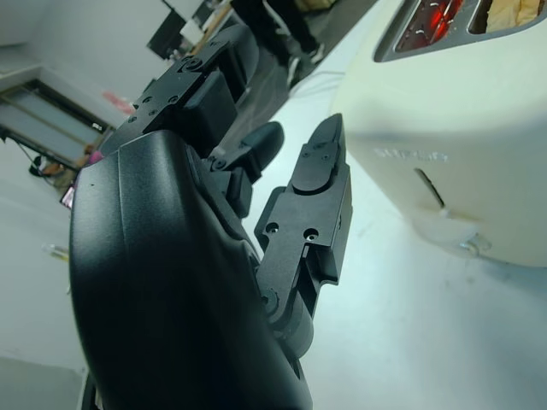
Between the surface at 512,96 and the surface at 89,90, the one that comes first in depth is the surface at 512,96.
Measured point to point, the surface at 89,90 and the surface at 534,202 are 384.0 centimetres apart.
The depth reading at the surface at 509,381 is 14.3 centimetres.
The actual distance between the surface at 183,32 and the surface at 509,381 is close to 264.2 centimetres.
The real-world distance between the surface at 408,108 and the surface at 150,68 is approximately 337.9 centimetres.
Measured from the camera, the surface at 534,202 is 10.2 centimetres away.
